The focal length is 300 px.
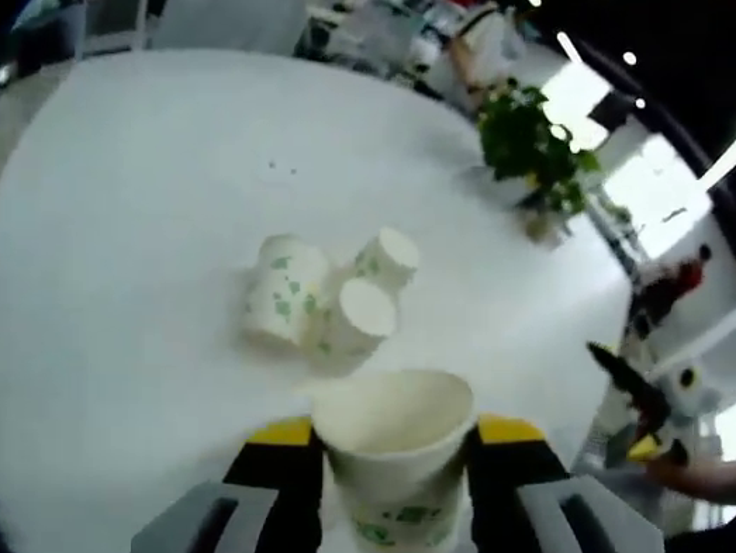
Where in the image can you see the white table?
(117,225)

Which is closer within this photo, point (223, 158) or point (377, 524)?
point (377, 524)

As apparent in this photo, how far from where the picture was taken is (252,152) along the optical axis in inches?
15.45

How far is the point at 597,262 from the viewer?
1026 mm

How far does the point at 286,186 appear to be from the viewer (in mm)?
383

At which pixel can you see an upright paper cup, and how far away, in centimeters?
(397, 462), 7.2 centimeters

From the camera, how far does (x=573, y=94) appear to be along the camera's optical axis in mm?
3494

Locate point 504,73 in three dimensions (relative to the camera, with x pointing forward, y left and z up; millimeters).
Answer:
(1074, -623, 974)

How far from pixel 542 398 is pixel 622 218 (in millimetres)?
4396

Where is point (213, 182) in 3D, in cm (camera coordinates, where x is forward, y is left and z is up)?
(32.9, 19.6, 12.0)

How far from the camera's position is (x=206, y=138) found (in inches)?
14.46

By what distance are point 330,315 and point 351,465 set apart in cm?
15.2

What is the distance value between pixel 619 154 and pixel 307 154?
528.0 cm

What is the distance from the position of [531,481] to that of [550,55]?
20.324 ft

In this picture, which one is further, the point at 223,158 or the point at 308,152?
the point at 308,152

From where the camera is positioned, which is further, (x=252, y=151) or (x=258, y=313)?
(x=252, y=151)

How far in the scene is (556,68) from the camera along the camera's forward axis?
3.529m

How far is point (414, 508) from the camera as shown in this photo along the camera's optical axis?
0.077m

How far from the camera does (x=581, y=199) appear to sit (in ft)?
1.929
